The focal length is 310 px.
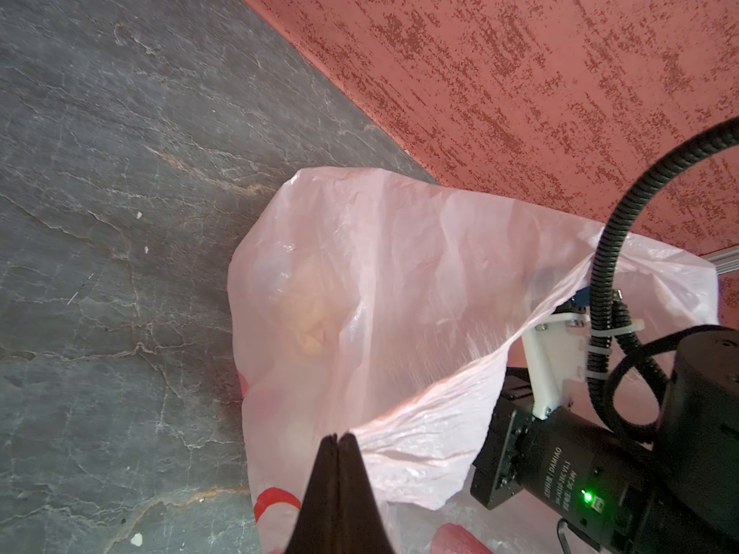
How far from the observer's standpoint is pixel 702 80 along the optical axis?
18.96 inches

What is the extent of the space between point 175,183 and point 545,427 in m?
0.335

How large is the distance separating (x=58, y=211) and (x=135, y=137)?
0.092 metres

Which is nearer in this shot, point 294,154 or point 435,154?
point 294,154

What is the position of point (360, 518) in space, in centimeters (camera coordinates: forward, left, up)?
(6.5, 0.2, -4.7)

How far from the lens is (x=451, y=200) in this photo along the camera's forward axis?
238 mm

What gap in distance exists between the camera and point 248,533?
215 millimetres

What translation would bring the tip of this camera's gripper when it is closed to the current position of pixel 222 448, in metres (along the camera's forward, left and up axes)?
(0.128, 0.099, -0.069)

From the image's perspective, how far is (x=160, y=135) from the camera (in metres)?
0.272

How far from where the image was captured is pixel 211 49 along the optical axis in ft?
1.155

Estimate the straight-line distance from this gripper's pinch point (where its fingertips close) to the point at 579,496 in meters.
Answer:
0.169

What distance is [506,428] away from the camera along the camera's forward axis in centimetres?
19.6

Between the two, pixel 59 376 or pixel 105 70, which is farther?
pixel 105 70

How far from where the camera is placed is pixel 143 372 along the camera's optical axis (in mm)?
204

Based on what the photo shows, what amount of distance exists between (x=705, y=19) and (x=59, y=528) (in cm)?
77.2

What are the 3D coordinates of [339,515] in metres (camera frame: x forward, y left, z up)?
(0.067, 0.007, -0.048)

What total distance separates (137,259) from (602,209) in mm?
785

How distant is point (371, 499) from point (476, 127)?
1.964 feet

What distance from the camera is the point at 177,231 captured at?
0.831 feet

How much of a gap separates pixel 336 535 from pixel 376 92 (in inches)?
22.83

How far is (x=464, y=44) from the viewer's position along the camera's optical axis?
0.467m

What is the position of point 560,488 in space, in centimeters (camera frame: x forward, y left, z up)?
(19.3, -10.8, -11.4)

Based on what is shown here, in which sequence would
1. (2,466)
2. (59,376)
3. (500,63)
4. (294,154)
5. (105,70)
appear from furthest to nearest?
(500,63) > (294,154) > (105,70) > (59,376) > (2,466)

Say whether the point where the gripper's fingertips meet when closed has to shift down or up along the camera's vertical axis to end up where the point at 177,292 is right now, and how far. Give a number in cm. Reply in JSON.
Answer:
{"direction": "up", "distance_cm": 3.9}

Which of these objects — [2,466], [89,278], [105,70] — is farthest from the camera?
[105,70]

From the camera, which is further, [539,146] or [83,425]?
[539,146]

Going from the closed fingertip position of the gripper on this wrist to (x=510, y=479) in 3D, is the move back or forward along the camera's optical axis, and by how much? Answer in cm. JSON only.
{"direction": "forward", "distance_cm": 11.3}
